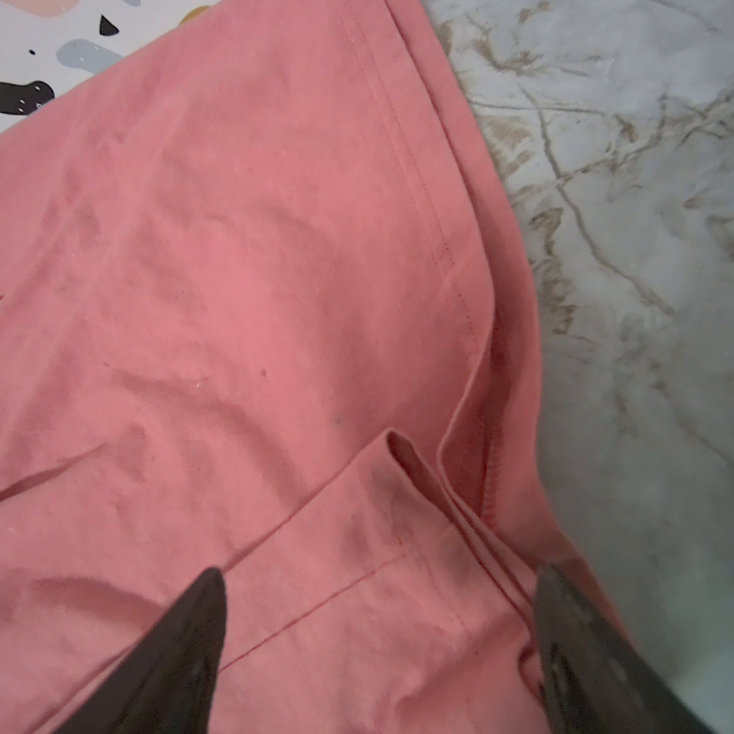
end effector to the cloth at 183,349 axial:
11.2 cm
the cloth at 183,349 lateral offset from jaws:
Left: 8.6 cm
